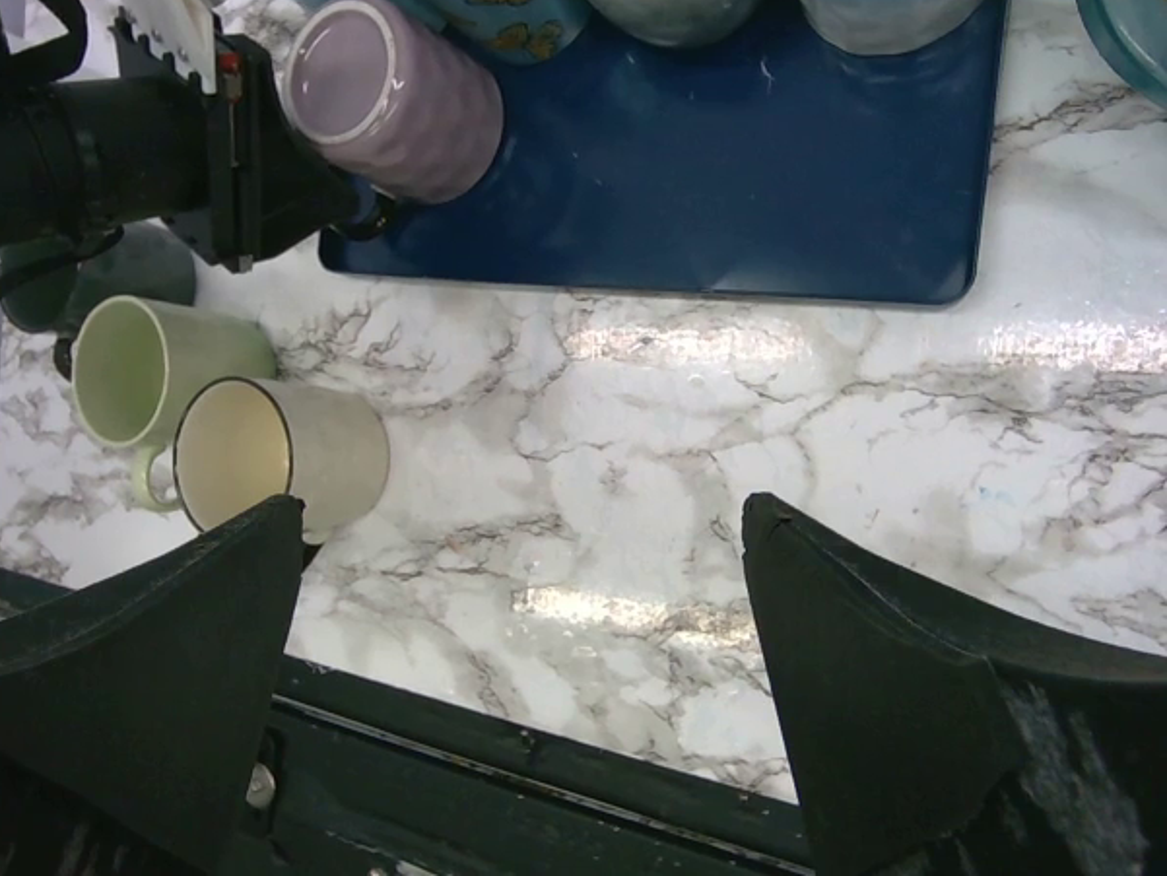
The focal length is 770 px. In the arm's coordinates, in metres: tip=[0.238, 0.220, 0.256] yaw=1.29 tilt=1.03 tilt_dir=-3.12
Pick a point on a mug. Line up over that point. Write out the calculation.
Mug: at (393, 96)
Where the gripper would land: (765, 489)
Offset right in the image ≈ -0.147 m
Offset up in the image ≈ 0.188 m
Image right, in the arm's axes = (cos(yaw), sin(yaw)) = (cos(1.29), sin(1.29)) = (0.277, 0.961)
Image up, in the arm's axes = (-sin(yaw), cos(yaw)) = (-0.961, 0.277)
Move = offset right × image right + offset up × image up = -0.147 × (0.277, 0.961) + 0.188 × (-0.961, 0.277) = (-0.221, -0.089) m
Goal = tip + move = (0.238, 0.220) + (-0.221, -0.089) = (0.017, 0.131) m
Distance to move = √((-0.221)² + (-0.089)²) = 0.238 m
Lined up to begin with (within 0.02 m)? 0.238 ≥ 0.02, so no
